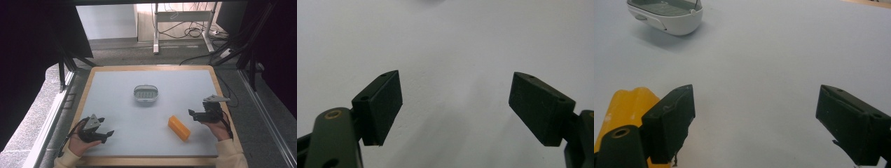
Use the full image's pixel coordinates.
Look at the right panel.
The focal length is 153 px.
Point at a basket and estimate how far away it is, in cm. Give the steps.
Position in the image: (669, 16)
Edges: (635, 17), (701, 17)
Apparent size = 701 - 635 = 66 px
True size ≈ 10.4 cm
Distance from the camera = focal length × true size / apparent size = 153 × 10.4 / 66 = 24.1 cm
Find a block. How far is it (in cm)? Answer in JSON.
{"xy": [625, 108], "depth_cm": 12.8}
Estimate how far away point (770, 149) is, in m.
0.166
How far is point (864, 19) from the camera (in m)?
0.277
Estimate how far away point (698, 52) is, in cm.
25.3
